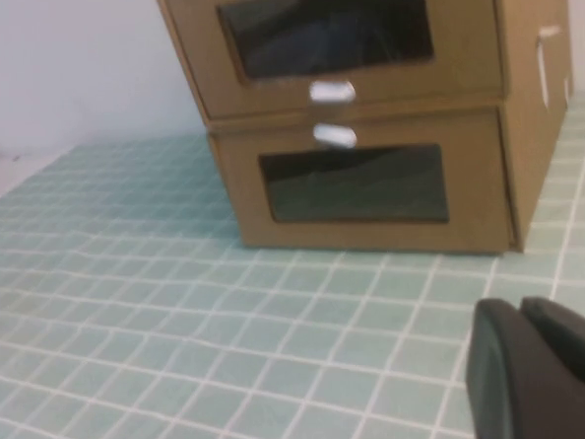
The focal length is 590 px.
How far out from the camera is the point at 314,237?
0.591m

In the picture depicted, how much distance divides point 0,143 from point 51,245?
0.639 meters

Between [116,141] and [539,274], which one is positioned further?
[116,141]

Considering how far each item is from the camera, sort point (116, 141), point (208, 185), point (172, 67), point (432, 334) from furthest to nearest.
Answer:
point (116, 141)
point (172, 67)
point (208, 185)
point (432, 334)

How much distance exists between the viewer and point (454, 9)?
0.413m

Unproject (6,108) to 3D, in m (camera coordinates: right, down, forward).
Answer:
(-0.605, -0.236, 1.266)

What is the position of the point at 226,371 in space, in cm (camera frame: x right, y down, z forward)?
(-5.4, 12.4, 48.2)

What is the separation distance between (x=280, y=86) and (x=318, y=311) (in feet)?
0.644

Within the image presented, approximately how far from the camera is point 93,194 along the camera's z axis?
96.1cm

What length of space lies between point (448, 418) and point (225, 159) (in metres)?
0.325

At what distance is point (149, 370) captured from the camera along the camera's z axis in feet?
1.686

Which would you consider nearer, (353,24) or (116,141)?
(353,24)

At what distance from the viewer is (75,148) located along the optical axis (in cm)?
123.8

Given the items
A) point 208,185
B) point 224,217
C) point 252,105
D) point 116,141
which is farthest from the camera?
point 116,141

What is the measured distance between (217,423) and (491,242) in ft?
0.873

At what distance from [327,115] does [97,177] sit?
64.8 cm

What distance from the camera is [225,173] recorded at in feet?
1.960

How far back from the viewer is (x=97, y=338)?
1.909ft

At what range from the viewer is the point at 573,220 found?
0.519 m

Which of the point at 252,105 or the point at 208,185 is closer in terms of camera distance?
the point at 252,105

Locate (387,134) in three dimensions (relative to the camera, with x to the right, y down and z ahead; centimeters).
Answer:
(7.8, -6.9, 49.0)

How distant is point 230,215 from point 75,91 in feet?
1.925

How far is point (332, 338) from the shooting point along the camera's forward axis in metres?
0.477
